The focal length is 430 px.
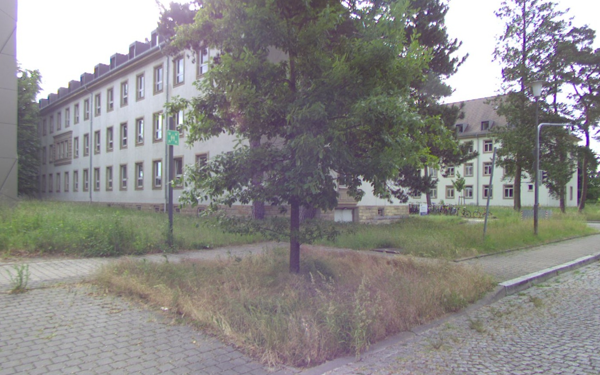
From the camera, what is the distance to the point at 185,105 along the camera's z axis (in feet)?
24.2

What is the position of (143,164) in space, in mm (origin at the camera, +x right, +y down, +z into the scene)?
(-12322, -1726, 32268)

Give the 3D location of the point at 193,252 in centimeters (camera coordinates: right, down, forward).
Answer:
(-279, 161, 1081)

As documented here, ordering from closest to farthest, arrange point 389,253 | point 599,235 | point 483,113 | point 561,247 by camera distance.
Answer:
point 389,253 < point 561,247 < point 599,235 < point 483,113

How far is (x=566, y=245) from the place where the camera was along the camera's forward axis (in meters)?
14.5

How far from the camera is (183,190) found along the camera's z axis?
7576 mm

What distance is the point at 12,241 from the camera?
30.7 feet

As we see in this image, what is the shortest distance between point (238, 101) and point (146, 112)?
26841mm

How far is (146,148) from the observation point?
105ft

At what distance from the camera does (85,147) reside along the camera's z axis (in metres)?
41.4

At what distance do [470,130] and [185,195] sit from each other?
72701mm

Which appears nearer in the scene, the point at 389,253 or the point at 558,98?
the point at 389,253

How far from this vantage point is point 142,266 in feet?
24.3

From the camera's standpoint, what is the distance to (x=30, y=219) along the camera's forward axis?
1092 centimetres

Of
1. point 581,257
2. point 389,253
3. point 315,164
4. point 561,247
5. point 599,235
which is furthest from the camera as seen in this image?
point 599,235

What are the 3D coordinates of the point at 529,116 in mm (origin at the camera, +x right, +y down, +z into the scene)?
(21193, -6415, 42838)

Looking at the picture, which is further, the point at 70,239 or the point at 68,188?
the point at 68,188

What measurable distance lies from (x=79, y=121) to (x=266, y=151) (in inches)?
1657

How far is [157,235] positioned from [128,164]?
25.2 m

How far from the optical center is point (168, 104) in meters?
7.24

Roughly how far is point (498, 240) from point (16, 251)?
1277cm

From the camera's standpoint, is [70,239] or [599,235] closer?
[70,239]

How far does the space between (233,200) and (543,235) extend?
39.0 ft
